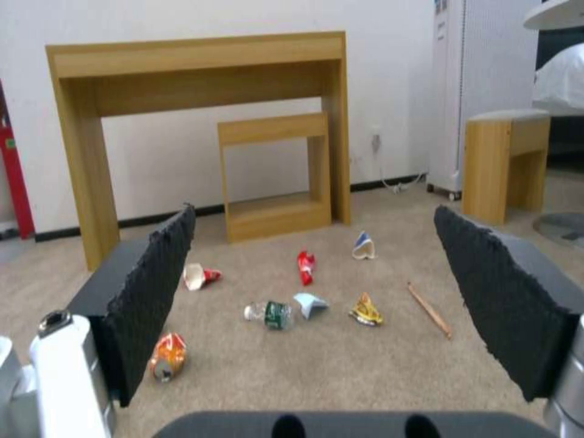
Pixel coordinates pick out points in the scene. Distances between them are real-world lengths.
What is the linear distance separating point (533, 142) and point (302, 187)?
55.56 inches

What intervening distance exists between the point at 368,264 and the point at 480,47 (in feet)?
4.434

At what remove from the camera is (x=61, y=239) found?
75.81 inches

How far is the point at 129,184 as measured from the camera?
2.000 meters

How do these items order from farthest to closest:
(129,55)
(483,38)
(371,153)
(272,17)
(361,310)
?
(371,153), (272,17), (483,38), (129,55), (361,310)

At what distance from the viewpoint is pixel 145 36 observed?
6.192 ft

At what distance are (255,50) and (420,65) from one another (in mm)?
1518

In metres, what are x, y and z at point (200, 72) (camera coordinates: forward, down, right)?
(1.693, -0.641, -0.539)

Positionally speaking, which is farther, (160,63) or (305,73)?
(305,73)

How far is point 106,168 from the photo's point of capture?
1.694 meters

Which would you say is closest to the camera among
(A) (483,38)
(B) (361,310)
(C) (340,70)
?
(B) (361,310)

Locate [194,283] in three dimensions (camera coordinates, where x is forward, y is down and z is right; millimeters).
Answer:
(1170, 196, -394)

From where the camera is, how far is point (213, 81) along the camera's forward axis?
1.727 m

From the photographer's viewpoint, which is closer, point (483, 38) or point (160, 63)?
point (160, 63)

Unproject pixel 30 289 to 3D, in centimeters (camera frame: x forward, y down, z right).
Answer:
(131.4, 24.4, -120.1)

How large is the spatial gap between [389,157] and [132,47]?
6.135 ft

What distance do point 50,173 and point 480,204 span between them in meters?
2.636

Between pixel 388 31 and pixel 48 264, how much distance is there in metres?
2.504

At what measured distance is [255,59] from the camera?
57.20 inches

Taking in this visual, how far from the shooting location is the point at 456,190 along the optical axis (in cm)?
188.6

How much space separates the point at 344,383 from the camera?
70.1 centimetres

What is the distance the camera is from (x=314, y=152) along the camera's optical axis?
1836 mm
